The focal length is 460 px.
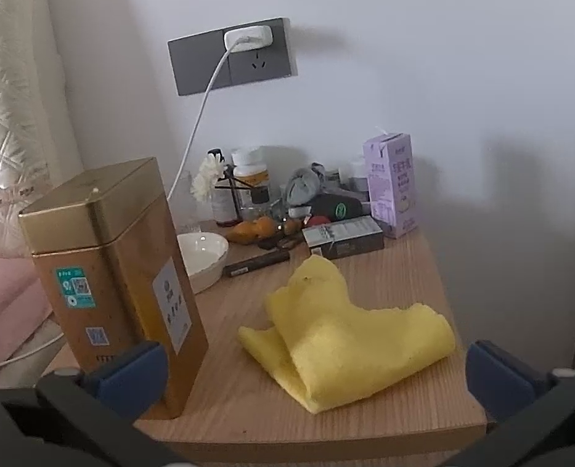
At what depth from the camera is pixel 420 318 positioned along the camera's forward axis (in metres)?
0.32

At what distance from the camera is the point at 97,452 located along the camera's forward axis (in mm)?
62

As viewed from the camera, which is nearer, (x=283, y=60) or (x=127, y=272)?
(x=127, y=272)

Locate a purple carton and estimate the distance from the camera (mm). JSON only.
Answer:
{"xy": [392, 183], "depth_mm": 526}

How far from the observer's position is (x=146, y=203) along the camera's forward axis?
328mm

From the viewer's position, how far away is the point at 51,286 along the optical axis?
28.0 cm

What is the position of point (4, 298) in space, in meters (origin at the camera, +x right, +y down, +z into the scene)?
(-0.403, 0.089, 0.560)

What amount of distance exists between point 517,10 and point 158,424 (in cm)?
65.8

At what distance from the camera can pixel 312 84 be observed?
62.4 centimetres

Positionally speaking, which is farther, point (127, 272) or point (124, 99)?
point (124, 99)

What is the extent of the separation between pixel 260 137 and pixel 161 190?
32.9 centimetres

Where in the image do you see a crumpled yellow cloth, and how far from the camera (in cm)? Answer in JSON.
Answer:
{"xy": [352, 337], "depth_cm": 31.3}

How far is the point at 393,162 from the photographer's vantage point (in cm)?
52.3

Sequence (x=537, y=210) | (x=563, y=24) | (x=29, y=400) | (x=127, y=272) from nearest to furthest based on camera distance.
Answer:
(x=29, y=400) < (x=127, y=272) < (x=563, y=24) < (x=537, y=210)

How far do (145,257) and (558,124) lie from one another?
0.60 metres

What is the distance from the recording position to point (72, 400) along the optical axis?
0.242 ft

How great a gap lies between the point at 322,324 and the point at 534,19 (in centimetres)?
53.0

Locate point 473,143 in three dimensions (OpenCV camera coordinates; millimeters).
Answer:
(269, -133, 622)

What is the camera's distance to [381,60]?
1.961 ft
